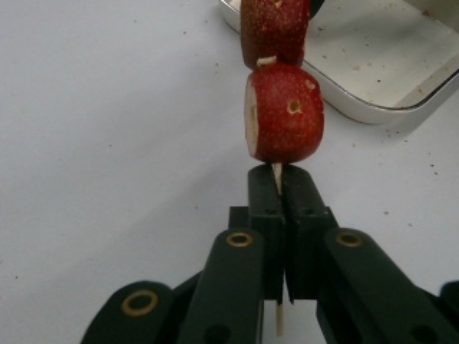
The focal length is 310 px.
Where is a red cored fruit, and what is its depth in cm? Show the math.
Location: (283, 103)
Edges: (284, 65), (284, 162)
Size in pixels = 162 - 65 = 97 px
True size ≈ 2.6 cm
Depth = focal length × true size / size in pixels = 310 × 2.6 / 97 = 8.3 cm
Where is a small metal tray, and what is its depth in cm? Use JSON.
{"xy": [395, 50], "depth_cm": 20.3}
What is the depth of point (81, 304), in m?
0.108
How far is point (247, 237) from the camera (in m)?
0.071
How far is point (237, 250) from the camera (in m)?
0.067
